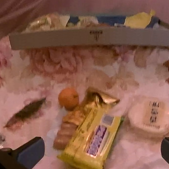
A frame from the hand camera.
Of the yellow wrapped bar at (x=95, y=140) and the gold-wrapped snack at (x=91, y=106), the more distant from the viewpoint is the gold-wrapped snack.
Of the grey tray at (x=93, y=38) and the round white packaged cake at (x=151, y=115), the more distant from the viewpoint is the grey tray.
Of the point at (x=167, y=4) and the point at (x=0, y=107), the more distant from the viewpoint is the point at (x=167, y=4).
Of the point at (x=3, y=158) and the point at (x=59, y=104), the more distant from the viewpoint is the point at (x=59, y=104).
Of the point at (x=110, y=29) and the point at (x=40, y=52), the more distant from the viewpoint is the point at (x=40, y=52).
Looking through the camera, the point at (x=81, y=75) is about 36.9 cm away.
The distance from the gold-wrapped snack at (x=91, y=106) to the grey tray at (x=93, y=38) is 13.2 cm.
